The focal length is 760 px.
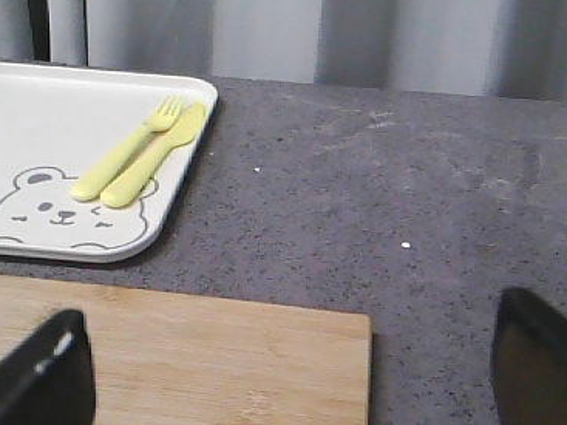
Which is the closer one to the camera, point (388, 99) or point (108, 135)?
point (108, 135)

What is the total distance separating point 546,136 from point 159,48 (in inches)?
14.83

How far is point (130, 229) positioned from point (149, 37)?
0.983 ft

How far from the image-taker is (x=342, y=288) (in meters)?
0.472

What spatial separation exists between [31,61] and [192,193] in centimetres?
29.0

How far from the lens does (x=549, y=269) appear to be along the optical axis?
495 millimetres

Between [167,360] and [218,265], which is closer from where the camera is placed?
[167,360]

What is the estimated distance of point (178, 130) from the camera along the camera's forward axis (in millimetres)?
618

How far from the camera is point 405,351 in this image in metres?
0.428

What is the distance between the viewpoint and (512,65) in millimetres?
719

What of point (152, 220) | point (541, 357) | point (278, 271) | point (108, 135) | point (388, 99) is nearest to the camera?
point (541, 357)

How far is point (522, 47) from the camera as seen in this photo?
713mm

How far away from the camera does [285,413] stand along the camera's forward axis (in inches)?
14.52

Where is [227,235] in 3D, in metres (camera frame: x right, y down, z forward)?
(-0.037, 0.015, 0.514)

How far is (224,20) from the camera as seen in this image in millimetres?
732

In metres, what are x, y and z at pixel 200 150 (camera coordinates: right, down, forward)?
(-0.067, -0.050, 0.609)

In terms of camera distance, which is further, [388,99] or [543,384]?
[388,99]

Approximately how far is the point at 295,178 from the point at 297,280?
0.122 meters

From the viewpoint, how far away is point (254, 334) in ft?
1.349

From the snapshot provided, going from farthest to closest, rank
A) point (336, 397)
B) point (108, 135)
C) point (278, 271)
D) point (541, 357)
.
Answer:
point (108, 135) → point (278, 271) → point (336, 397) → point (541, 357)

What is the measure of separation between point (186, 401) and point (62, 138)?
30.9cm

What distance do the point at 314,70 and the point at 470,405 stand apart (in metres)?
0.412

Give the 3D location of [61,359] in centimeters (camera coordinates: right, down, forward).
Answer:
(-2.8, 1.8, 9.9)
